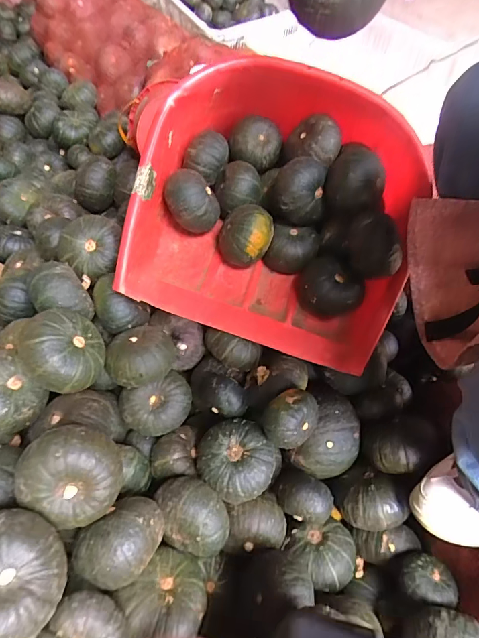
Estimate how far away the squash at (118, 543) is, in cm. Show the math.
Endpoints: (149, 498), (91, 584)
Physical size: about 12.3 cm
Size in pixels = sqrt((149 - 91)^2 + (584 - 498)^2) = 104 px
Focal length: about 400 px
Distance from the camera = focal length * physical size / size in pixels = 400 * 12.3 / 104 = 47.3 cm
